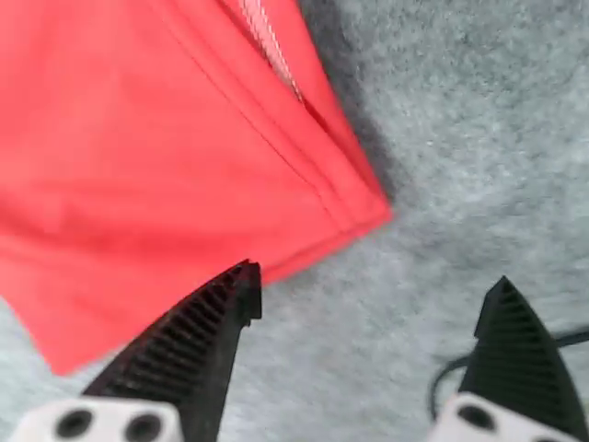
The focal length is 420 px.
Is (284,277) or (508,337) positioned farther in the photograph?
(284,277)

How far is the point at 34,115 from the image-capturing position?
0.579ft

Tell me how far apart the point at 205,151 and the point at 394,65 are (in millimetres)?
79

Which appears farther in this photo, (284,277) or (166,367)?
(284,277)

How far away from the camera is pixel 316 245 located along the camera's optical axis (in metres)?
0.174

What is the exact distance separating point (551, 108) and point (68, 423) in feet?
0.529

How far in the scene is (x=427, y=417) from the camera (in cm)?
20.2

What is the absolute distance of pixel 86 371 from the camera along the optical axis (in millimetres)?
245

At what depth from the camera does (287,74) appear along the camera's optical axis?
6.00 inches

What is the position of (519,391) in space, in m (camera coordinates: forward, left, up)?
(0.079, -0.044, -0.033)

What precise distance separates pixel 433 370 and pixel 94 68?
194mm

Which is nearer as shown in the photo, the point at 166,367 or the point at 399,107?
the point at 166,367

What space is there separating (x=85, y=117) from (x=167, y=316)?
4.34 inches

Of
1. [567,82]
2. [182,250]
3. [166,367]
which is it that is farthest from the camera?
[182,250]

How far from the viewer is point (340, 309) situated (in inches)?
7.48

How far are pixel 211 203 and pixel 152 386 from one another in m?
0.101

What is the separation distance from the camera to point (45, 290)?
196 millimetres

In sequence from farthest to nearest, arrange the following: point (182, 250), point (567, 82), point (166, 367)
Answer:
point (182, 250)
point (567, 82)
point (166, 367)

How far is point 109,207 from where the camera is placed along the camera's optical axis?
185 millimetres

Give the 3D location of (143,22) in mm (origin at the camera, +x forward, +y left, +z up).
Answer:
(155, 54, 71)

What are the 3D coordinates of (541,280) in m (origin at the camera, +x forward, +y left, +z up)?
(0.164, -0.099, -0.026)

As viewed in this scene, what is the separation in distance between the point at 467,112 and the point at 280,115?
6.7 cm

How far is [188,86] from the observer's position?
162mm
